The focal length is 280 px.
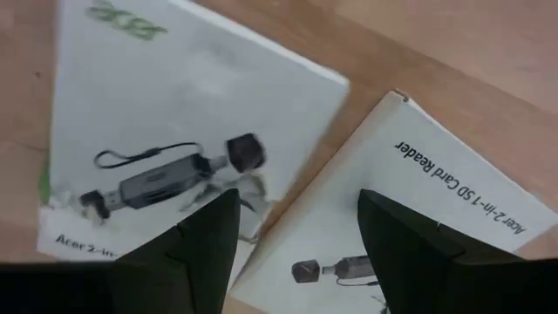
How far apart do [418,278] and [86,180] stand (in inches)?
4.77

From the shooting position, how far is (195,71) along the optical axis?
93 millimetres

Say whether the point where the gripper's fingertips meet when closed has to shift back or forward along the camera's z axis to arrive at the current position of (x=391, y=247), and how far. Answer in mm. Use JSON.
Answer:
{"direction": "back", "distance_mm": 27}

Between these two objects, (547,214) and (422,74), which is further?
(547,214)

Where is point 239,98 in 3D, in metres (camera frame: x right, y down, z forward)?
(-0.013, -0.020, 0.097)

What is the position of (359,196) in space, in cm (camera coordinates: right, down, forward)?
(3.1, 1.6, 10.8)

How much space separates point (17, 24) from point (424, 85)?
137mm

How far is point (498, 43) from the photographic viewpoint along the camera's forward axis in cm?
9.1

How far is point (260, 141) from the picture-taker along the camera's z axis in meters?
0.104

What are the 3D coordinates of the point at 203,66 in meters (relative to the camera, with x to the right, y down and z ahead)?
(-0.024, -0.029, 0.092)

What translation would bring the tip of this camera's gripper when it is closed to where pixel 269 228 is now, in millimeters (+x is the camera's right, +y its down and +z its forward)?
(-14, 15, 22)

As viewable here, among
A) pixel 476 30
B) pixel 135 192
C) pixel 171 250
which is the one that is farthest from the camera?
pixel 135 192

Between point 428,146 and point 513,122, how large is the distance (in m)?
0.033

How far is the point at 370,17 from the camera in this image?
0.291ft

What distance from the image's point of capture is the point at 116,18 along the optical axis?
0.085 metres

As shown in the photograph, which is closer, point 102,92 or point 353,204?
point 102,92

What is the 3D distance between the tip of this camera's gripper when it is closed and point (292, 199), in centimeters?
1.5

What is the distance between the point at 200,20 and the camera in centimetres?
8.6

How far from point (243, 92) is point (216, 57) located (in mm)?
14

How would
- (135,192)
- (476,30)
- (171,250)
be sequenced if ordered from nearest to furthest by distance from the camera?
(171,250) → (476,30) → (135,192)

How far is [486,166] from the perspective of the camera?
108mm

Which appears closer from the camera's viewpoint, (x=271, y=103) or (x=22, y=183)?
(x=271, y=103)

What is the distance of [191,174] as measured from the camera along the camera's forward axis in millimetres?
109

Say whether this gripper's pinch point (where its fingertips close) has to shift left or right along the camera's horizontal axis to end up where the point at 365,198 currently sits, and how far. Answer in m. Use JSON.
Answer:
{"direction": "right", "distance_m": 0.021}

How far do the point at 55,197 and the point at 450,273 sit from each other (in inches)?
5.55

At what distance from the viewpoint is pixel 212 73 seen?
93mm

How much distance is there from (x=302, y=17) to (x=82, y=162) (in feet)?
0.320
